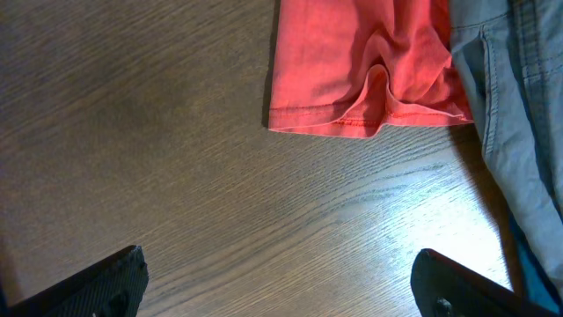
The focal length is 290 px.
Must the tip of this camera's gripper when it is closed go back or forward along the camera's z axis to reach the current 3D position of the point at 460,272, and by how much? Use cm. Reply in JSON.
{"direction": "back", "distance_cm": 2.1}

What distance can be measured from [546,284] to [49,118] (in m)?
0.43

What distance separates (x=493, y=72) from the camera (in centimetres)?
19.7

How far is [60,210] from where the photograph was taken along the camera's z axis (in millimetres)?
224

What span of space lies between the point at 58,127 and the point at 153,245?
0.383ft

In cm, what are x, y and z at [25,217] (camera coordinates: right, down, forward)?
(-20.0, 4.8, 22.4)

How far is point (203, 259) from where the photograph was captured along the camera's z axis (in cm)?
23.4

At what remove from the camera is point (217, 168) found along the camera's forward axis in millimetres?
226

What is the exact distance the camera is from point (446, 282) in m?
0.08

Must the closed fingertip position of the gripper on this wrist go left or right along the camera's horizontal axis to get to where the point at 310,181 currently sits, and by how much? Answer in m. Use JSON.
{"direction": "right", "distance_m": 0.026}

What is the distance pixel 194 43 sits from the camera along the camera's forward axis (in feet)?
0.71

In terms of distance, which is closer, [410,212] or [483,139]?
[483,139]

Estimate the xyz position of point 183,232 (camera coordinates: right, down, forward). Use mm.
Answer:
(-77, 60, 230)

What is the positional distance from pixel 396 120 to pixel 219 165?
142mm

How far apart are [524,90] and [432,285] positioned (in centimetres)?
19.1

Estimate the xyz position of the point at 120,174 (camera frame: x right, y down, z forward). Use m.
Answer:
(-0.125, 0.014, 0.223)

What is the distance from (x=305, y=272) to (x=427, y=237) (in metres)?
0.11

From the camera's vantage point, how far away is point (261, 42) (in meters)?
0.22

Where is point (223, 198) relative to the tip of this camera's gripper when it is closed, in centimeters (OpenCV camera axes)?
(-4.4, -0.2, 13.4)

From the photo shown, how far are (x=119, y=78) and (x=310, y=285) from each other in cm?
22.5

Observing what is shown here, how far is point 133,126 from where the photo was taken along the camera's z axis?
21.9 centimetres

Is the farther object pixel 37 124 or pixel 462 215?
pixel 462 215

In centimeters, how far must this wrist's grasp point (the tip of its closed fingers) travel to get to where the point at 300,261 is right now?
15.3

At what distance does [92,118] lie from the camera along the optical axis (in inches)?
8.56
